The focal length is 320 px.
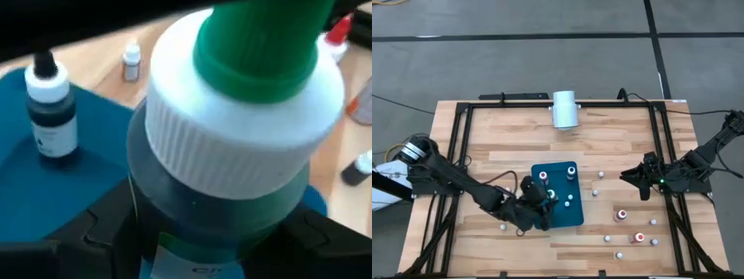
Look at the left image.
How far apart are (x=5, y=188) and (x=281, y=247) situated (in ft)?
0.82

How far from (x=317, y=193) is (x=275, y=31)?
0.22m

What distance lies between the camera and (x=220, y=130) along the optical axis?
0.04m

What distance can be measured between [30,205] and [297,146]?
25.6cm

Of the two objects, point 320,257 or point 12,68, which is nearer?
point 320,257

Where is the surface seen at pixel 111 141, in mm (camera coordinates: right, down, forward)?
(-65, 1, 276)

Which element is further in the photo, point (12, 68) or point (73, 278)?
point (12, 68)

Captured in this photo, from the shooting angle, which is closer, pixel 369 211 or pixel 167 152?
pixel 167 152

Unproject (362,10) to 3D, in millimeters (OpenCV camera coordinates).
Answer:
(271, -200, 510)

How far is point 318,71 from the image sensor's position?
4.8 centimetres

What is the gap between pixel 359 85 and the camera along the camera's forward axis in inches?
17.23

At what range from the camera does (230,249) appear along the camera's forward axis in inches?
2.59

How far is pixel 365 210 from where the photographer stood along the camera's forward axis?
319 mm

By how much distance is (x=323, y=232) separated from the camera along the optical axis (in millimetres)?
66

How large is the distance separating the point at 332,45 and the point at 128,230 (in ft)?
0.94

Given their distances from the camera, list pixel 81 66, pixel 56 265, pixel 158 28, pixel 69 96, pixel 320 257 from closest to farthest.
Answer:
pixel 56 265, pixel 320 257, pixel 69 96, pixel 81 66, pixel 158 28

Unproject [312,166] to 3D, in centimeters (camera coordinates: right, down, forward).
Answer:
(12.7, 2.7, 33.8)

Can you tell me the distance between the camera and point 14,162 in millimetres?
270

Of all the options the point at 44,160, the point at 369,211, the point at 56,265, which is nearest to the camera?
the point at 56,265

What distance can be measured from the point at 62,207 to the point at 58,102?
0.09 m

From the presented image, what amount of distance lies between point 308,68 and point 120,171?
25.9 centimetres

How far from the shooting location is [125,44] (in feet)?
1.31

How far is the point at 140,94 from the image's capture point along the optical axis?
0.35 m
